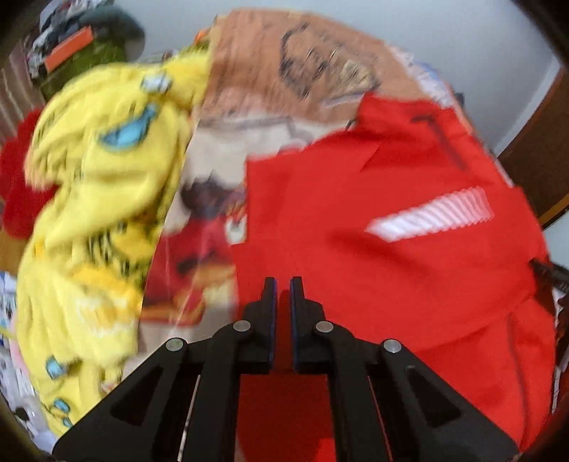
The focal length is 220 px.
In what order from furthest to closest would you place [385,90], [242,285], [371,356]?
[385,90] > [242,285] > [371,356]

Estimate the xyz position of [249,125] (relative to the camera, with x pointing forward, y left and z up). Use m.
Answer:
(0.291, 0.053, 0.152)

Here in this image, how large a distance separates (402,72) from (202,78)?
418mm

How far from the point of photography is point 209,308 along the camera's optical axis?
177 mm

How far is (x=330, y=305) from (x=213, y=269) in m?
0.120

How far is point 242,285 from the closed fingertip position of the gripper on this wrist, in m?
0.048

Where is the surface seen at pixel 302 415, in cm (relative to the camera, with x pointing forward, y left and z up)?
(9.7, -1.0, -11.3)

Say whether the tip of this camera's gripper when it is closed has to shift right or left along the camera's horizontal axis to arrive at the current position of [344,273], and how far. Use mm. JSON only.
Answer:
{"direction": "right", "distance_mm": 40}

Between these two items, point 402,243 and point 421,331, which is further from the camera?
point 402,243

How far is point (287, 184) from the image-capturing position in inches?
9.41

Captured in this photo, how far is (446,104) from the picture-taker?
290mm

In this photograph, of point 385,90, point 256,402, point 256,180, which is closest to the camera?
point 256,402

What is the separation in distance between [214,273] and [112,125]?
176 mm

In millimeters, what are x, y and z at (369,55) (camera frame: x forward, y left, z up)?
(346, -188, 389)

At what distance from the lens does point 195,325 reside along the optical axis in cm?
16.9

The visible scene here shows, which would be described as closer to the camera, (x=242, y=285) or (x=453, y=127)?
(x=242, y=285)

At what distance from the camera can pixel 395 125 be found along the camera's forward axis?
25.8 centimetres

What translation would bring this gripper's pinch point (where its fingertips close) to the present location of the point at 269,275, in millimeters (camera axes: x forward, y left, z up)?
(30, 11, 1)

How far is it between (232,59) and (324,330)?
1.109 ft

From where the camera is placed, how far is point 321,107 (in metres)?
0.318

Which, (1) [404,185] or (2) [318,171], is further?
(2) [318,171]

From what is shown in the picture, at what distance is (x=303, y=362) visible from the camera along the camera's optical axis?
0.204 feet

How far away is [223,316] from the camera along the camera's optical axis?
170mm

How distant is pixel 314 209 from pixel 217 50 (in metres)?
0.278

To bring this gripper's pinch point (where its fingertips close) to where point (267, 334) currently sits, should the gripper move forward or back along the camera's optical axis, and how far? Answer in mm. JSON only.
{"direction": "back", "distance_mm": 58}

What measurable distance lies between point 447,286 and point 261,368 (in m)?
0.135

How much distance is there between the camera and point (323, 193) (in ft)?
0.653
